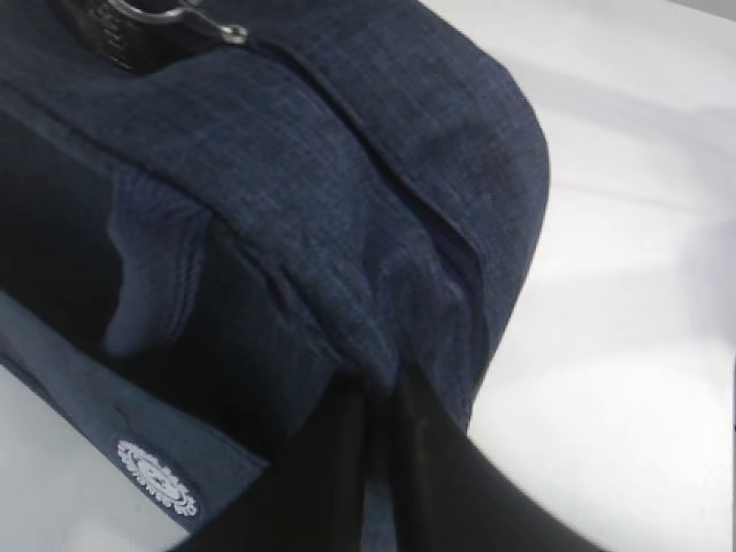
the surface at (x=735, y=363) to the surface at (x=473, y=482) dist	30.2 centimetres
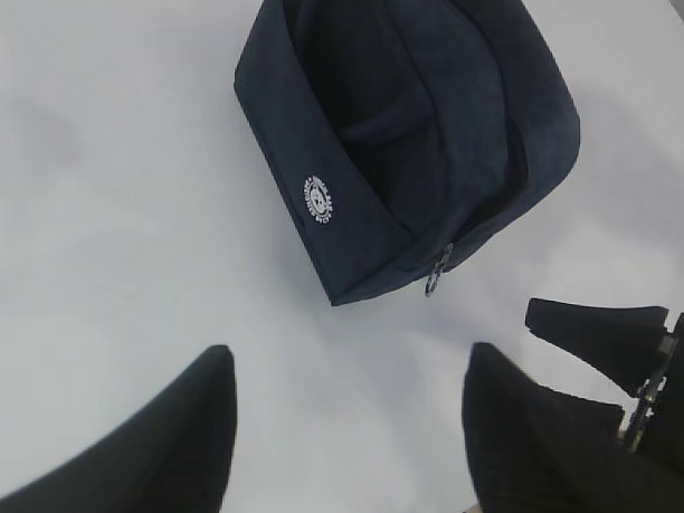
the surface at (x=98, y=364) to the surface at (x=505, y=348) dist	31.1 centimetres
